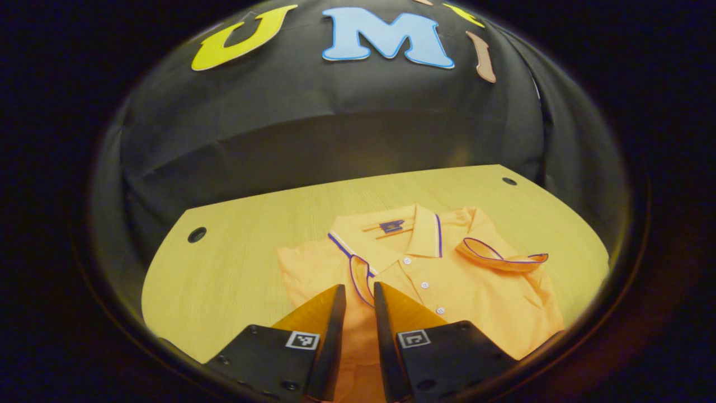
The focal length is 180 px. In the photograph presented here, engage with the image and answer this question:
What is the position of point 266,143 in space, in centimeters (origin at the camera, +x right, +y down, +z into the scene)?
(-22.7, -17.3, 37.6)

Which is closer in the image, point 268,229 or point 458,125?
point 268,229

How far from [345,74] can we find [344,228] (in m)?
0.407

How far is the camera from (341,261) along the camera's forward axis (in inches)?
8.86

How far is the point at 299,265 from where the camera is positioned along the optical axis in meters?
0.213

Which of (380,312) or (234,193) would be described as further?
(234,193)

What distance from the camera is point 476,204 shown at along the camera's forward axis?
32.7 centimetres

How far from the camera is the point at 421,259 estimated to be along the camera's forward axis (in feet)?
0.709

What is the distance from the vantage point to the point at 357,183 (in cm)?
43.4

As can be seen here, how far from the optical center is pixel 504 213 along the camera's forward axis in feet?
0.932

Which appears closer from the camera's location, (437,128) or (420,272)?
(420,272)

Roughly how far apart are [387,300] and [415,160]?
0.456 metres

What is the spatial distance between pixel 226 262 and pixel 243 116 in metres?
0.381

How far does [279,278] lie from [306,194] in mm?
244

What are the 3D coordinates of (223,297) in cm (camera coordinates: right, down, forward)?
(-17.9, 13.9, 15.5)

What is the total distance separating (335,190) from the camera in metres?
0.410

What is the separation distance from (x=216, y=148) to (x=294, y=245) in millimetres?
381

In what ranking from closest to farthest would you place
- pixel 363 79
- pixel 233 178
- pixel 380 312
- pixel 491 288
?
pixel 380 312, pixel 491 288, pixel 363 79, pixel 233 178

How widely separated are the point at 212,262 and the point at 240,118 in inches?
14.83

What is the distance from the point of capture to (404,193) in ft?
1.253

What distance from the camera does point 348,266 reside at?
21.7 centimetres

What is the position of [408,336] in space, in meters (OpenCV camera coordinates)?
(0.024, 0.072, 0.062)

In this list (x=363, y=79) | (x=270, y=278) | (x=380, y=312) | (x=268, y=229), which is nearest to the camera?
(x=380, y=312)
